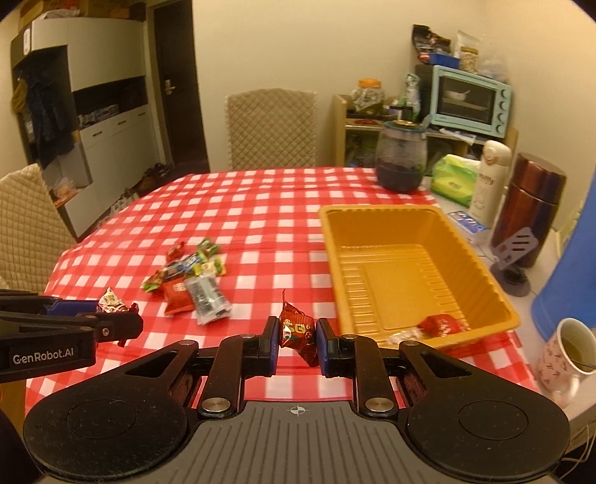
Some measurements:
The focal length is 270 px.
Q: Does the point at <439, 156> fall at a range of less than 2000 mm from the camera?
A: yes
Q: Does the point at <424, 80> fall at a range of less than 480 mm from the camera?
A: no
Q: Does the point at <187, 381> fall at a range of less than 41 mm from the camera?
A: no
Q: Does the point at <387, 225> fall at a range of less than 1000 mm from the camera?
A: yes
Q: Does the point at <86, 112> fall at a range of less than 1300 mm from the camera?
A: no
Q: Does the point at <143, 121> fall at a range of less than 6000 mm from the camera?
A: yes
